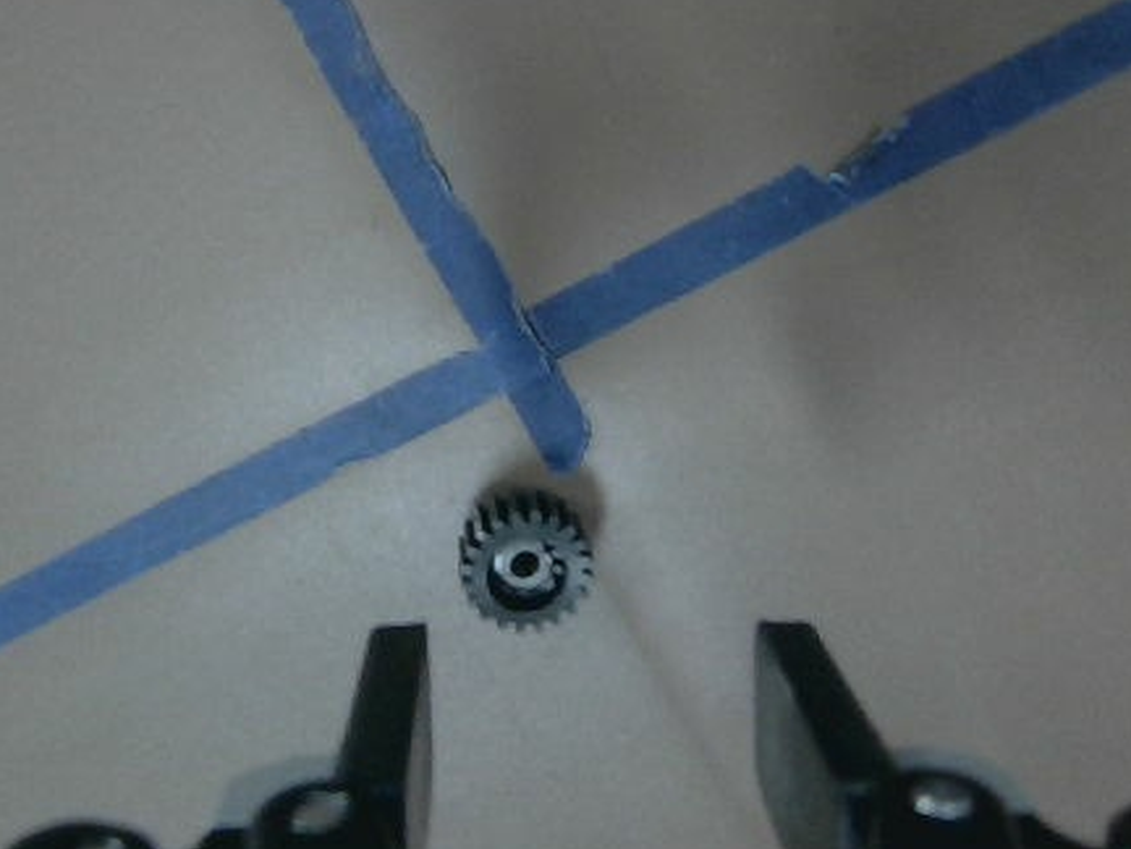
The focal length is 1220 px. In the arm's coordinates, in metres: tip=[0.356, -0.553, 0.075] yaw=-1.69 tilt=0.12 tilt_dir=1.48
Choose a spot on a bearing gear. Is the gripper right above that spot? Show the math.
Bearing gear: pixel (527, 559)
Spot straight below the gripper: (608, 513)
Gap right in the picture ~ -0.015 m
Gap up in the picture ~ -0.009 m
Picture right, in the arm's axes = (cos(yaw), sin(yaw)) = (cos(-1.69), sin(-1.69)) = (-0.119, -0.993)
Picture up, in the arm's axes = (-sin(yaw), cos(yaw)) = (0.993, -0.119)
Move = gap right * picture right + gap up * picture up = -0.015 * (-0.119, -0.993) + (-0.009) * (0.993, -0.119) = (-0.007, 0.016) m
Goal = tip + move = (0.356, -0.553) + (-0.007, 0.016) = (0.349, -0.537) m
Length of the move = sqrt((-0.007)**2 + 0.016**2) = 0.017 m
Lined up (within 0.02 m)? 0.017 < 0.02, so yes
